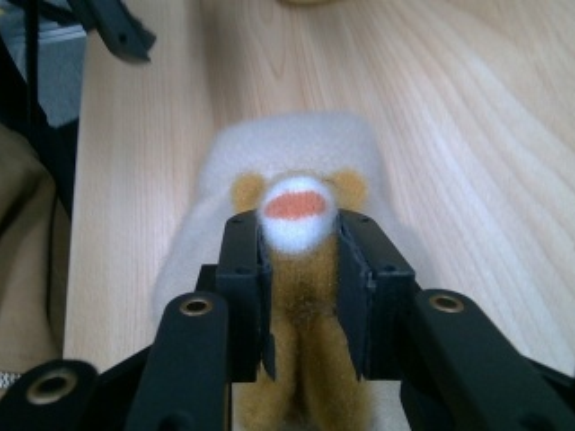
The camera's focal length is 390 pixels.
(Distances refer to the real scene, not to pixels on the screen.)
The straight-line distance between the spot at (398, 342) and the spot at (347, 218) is 3.4 cm.
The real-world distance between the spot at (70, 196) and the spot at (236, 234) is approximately 24.1 cm.
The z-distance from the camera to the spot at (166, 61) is 24.2 cm.
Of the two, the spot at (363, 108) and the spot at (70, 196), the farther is the spot at (70, 196).
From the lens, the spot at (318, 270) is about 9.8 cm away.
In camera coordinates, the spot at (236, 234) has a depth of 9.3 cm.
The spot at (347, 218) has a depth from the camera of 10.0 cm.
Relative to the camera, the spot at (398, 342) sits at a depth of 7.8 cm.
